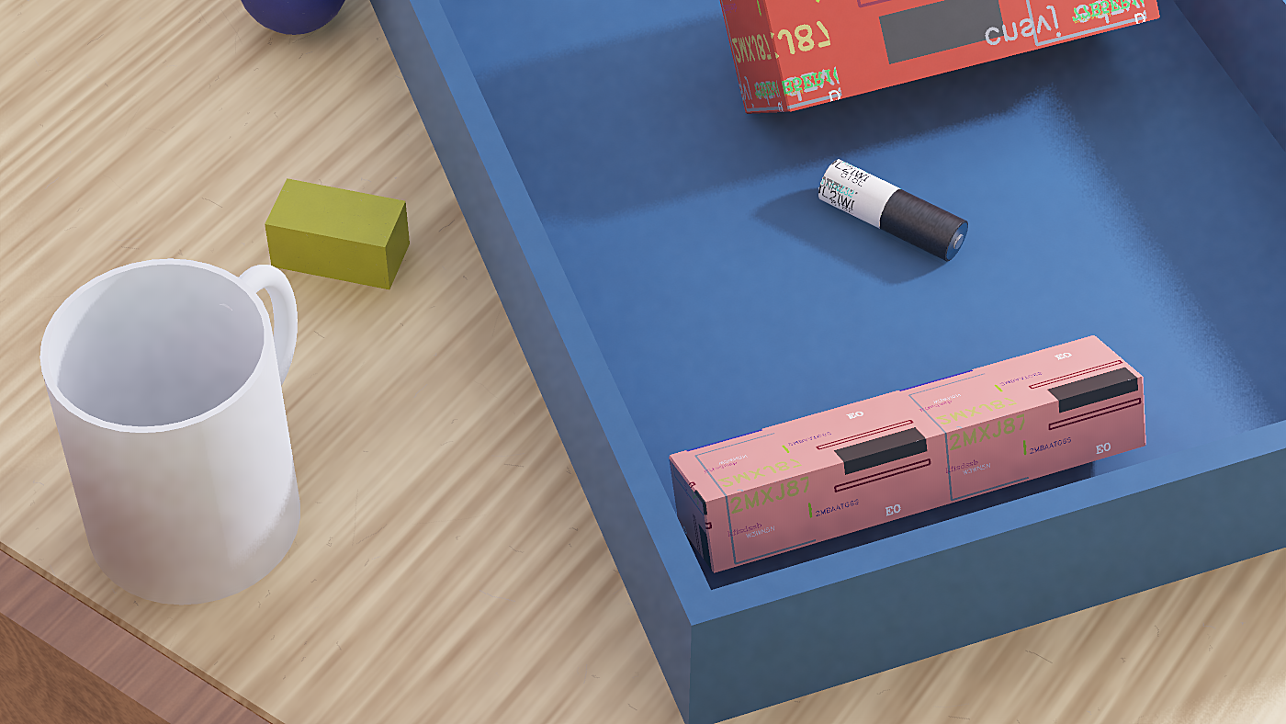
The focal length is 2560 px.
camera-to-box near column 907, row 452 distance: 106 centimeters.
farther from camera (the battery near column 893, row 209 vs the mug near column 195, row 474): The battery.
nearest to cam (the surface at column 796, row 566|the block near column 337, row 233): The surface at column 796, row 566.
